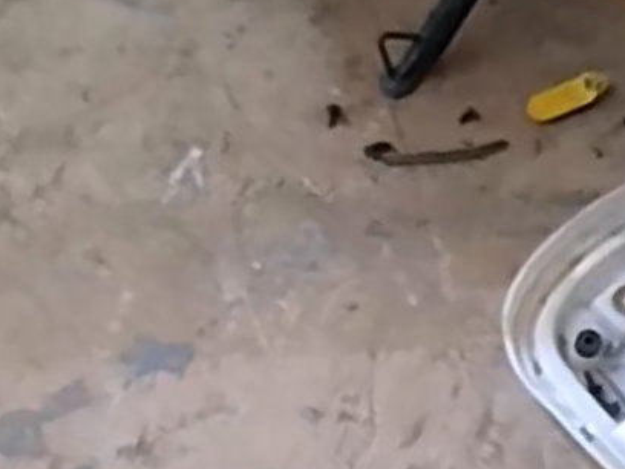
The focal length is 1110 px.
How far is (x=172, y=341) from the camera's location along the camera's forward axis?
2.835 feet

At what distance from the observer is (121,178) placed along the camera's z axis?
94.5 cm

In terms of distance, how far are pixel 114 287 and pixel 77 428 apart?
12.1cm

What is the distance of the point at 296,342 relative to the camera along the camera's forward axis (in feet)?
2.799

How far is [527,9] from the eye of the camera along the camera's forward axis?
100.9 centimetres

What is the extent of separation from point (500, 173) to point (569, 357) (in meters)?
0.185

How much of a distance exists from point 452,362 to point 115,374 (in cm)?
25.5

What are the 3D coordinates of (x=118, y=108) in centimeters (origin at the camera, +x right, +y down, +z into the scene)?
(-16.7, -10.9, 99.1)

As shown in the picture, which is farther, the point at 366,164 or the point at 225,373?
the point at 366,164

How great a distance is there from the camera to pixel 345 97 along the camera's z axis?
0.978 m

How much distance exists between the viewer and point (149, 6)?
3.468 feet

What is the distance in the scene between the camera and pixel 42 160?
0.956 meters

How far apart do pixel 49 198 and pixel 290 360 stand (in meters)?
0.252

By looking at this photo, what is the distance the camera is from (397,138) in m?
0.949

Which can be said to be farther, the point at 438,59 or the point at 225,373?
the point at 438,59

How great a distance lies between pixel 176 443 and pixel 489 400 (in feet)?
0.760

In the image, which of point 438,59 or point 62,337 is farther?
point 438,59

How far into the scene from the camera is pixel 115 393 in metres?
0.840

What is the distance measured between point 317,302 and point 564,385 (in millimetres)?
201

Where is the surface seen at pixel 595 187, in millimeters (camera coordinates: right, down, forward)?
(235, -39, 913)

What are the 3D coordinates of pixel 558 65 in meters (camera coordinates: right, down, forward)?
(0.218, -0.149, 0.982)
